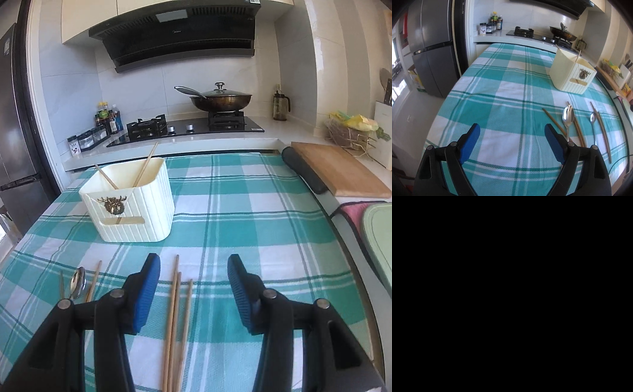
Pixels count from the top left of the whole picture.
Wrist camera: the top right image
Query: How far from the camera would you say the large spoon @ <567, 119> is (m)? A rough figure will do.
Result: Depth: 0.22 meters.
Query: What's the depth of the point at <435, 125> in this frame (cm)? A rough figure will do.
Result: Looks like 17 centimeters.
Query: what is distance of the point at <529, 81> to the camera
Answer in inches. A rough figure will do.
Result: Approximately 13 inches.
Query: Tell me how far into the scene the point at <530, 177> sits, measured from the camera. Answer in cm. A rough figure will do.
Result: Roughly 13 centimeters.
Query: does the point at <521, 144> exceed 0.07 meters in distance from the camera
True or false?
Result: true
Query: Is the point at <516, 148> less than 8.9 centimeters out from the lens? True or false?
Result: false
